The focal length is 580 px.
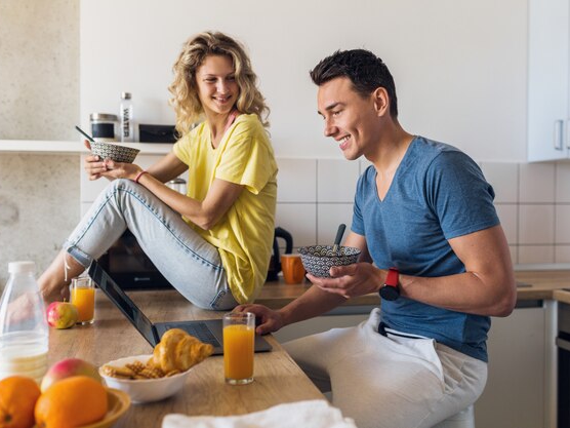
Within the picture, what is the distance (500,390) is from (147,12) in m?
1.99

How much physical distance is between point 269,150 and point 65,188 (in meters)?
1.11

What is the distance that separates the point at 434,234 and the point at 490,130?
151 centimetres

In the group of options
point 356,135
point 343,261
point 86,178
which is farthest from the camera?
point 86,178

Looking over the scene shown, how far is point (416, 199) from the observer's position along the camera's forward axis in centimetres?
132

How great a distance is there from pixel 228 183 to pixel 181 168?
0.43 m

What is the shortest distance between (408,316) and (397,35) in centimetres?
155

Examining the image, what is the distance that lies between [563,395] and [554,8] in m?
1.62

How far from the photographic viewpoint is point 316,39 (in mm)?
2470

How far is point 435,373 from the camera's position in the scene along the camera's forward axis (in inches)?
48.1

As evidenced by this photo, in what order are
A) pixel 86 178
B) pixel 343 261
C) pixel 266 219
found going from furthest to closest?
pixel 86 178 → pixel 266 219 → pixel 343 261

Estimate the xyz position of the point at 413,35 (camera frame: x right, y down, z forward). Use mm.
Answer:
(567, -786, 2546)

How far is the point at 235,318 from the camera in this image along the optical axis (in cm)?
99

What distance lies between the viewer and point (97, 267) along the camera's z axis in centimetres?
113

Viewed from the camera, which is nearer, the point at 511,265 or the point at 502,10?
the point at 511,265

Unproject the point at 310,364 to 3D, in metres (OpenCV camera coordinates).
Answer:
(0.06, 0.38, 1.46)

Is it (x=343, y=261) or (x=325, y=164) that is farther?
(x=325, y=164)

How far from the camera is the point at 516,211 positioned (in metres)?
2.66

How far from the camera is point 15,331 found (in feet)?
3.36

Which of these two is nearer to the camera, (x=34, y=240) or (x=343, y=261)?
(x=343, y=261)

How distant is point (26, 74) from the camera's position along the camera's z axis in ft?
7.82

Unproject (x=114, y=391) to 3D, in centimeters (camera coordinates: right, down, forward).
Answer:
(-22, 23, 75)

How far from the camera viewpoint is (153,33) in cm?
233
